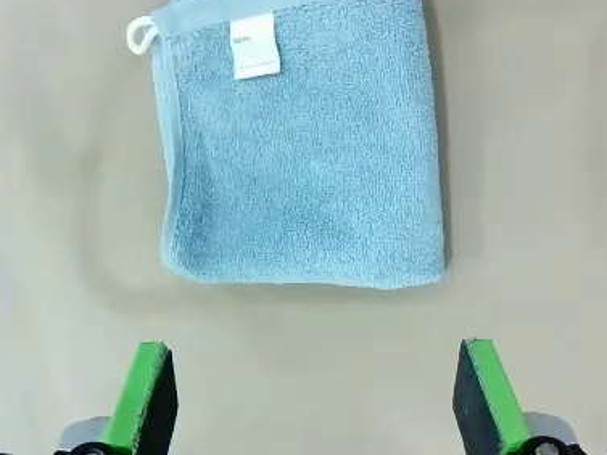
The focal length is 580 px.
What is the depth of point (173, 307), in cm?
42.1
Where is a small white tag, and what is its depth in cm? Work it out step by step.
Location: (255, 52)
Opposite edges: (249, 17), (258, 76)
Size in the image = sqrt((258 - 249)**2 + (76 - 17)**2) = 60 px
Physical size ~ 3.4 cm
Distance from the camera = focal length * physical size / size in the image = 580 * 3.4 / 60 = 32.9 cm
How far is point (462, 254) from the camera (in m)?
0.30
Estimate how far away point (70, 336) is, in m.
0.50
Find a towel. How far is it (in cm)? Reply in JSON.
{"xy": [293, 73], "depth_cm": 31.4}
